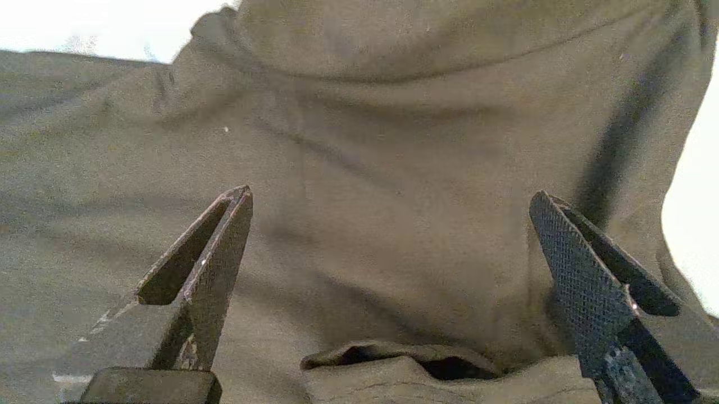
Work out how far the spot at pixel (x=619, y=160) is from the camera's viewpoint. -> approximately 0.188 m
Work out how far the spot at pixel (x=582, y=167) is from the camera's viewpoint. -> approximately 0.194 m
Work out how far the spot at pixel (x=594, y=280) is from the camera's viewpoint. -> approximately 0.080 m
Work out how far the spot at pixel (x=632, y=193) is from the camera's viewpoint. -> approximately 0.184 m
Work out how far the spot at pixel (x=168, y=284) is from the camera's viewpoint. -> approximately 0.078 m
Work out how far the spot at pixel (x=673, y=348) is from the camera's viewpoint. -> approximately 0.063 m
